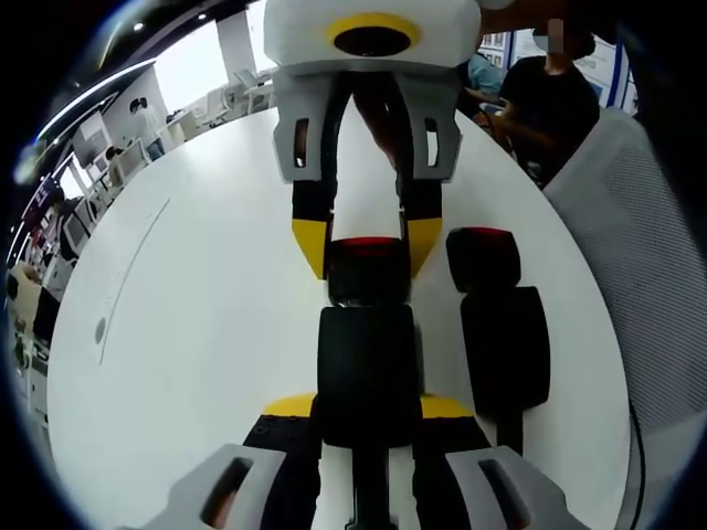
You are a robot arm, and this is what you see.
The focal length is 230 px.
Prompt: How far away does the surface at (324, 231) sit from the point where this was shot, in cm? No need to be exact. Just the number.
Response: 14

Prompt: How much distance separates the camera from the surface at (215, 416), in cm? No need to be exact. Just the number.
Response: 12

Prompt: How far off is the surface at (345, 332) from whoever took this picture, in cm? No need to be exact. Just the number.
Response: 12

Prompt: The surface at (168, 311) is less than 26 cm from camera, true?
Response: Yes

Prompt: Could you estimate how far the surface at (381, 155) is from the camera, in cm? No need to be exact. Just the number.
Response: 27

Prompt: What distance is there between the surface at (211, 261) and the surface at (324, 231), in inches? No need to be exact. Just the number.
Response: 5

